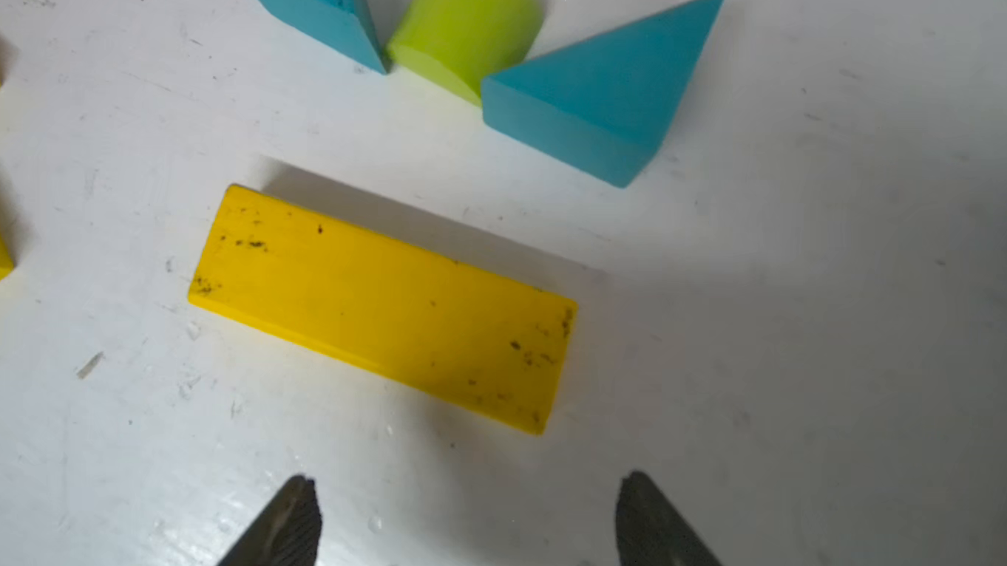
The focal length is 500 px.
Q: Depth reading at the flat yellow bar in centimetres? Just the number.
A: 11.7
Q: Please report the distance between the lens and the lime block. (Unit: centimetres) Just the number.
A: 12.6
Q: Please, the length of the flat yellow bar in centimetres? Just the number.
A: 9.0
